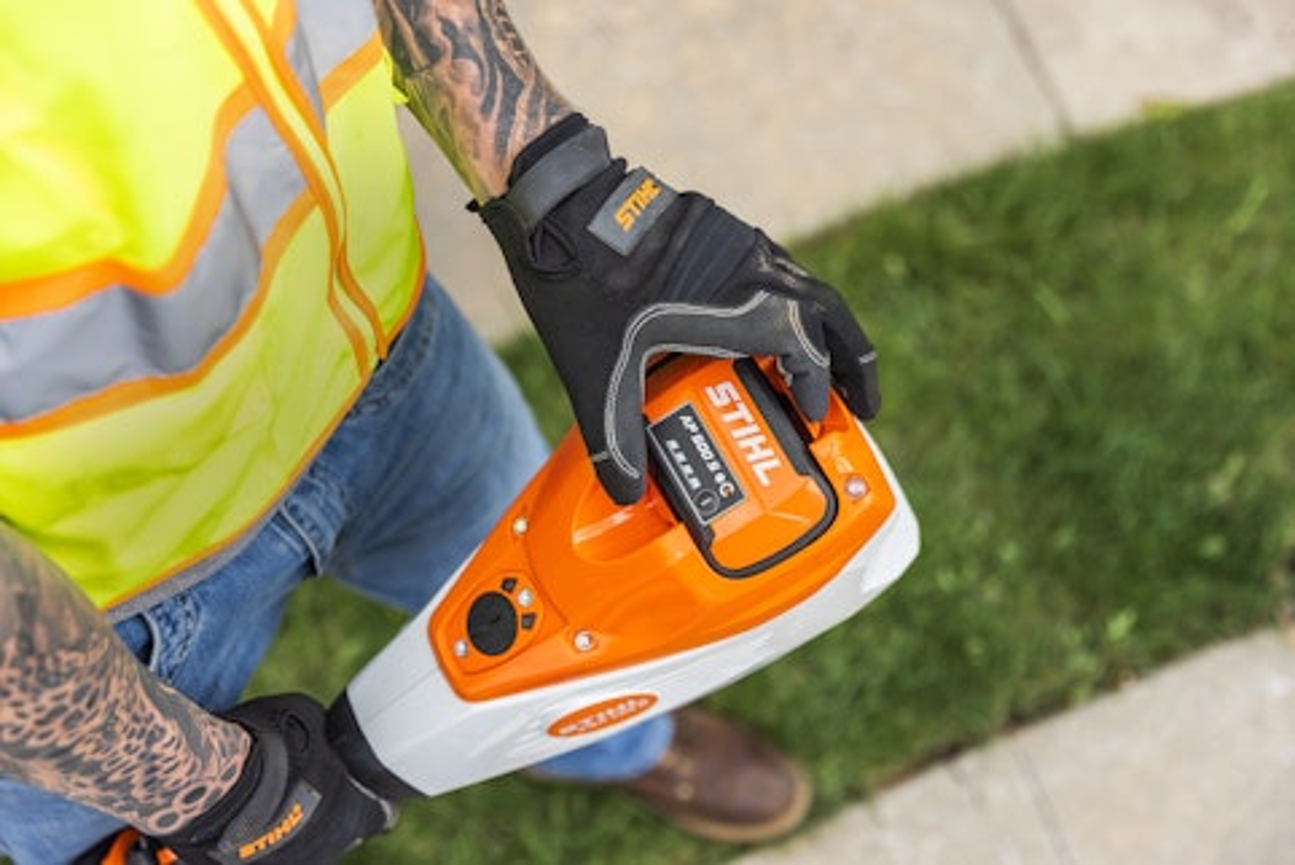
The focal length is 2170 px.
**Question:** What is the Euclidean distance between the glove cuff located at x=554, y=167 and the black glove located at x=656, y=294?
**Answer:** approx. 0.3 feet

**Question:** What's the straight distance from pixel x=694, y=635 over to the tool label sticker located at x=697, y=463?
**Answer:** approx. 0.3 feet

**Question:** From this vantage point, how far off is the glove cuff located at x=554, y=167?
**Answer:** approx. 4.0 feet

**Question:** Quick one: depth of the brown boot?
**Answer:** approx. 5.6 feet

